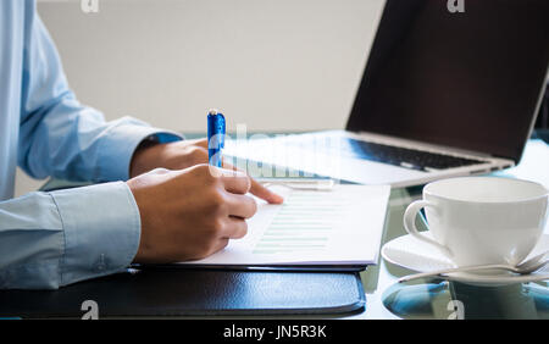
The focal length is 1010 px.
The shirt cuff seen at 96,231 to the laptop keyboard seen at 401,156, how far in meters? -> Around 0.486 m
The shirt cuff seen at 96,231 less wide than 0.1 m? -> Yep
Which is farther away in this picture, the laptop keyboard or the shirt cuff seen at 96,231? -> The laptop keyboard
